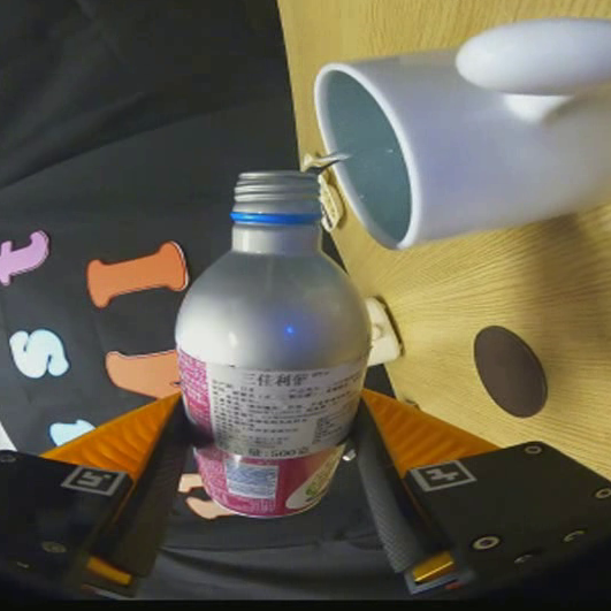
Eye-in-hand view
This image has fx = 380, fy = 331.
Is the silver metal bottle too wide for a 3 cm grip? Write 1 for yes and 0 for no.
1
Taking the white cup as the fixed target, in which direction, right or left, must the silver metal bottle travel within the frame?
Right.
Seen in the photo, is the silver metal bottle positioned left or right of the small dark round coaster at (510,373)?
Left.
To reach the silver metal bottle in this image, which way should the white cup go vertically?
Down.
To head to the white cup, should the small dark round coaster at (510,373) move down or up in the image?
Up.
